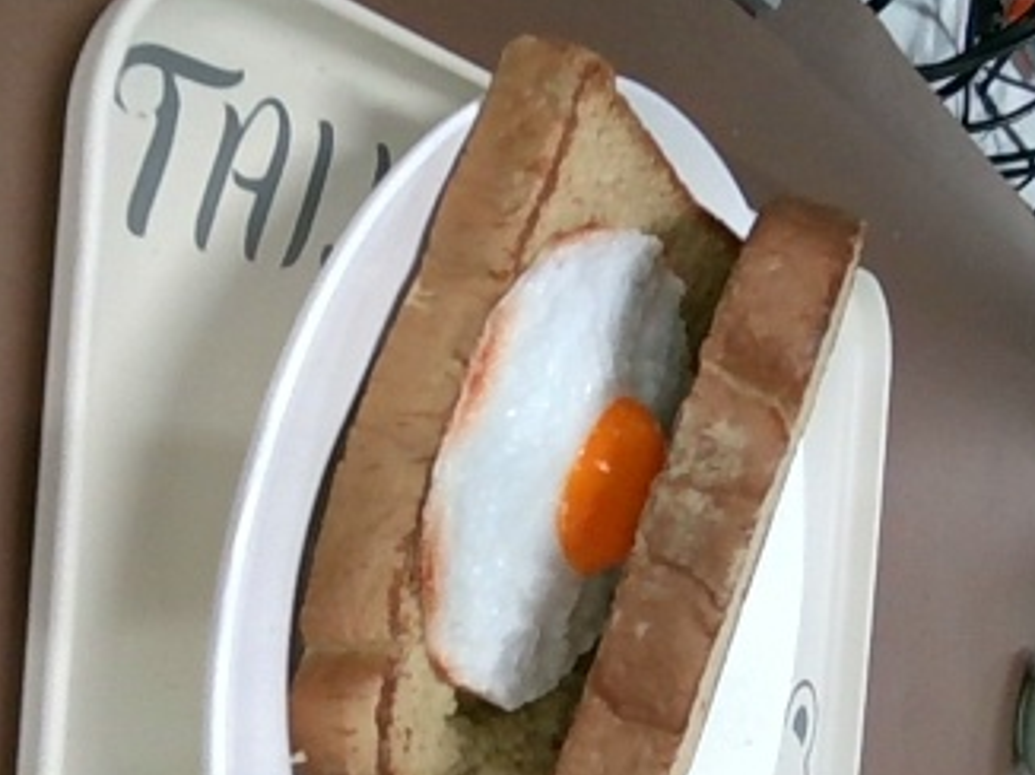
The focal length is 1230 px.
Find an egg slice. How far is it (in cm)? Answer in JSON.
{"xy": [550, 462], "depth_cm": 21.3}
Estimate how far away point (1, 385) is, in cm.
17.8
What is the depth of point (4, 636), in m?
0.181
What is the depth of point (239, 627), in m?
0.173
